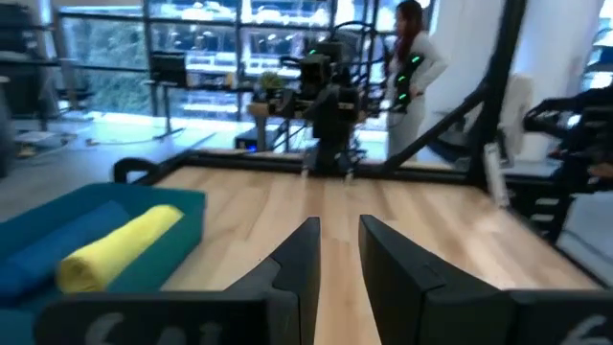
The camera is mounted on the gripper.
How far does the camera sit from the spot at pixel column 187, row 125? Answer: approximately 377.0 centimetres
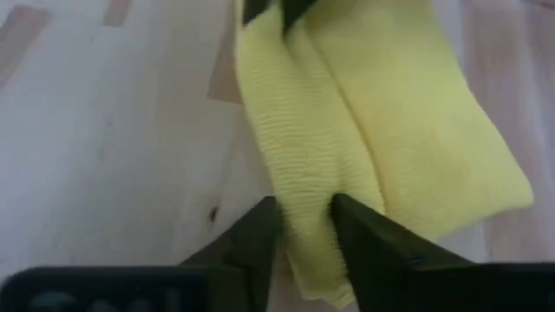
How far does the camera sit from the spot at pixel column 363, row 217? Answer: approximately 8.3 centimetres
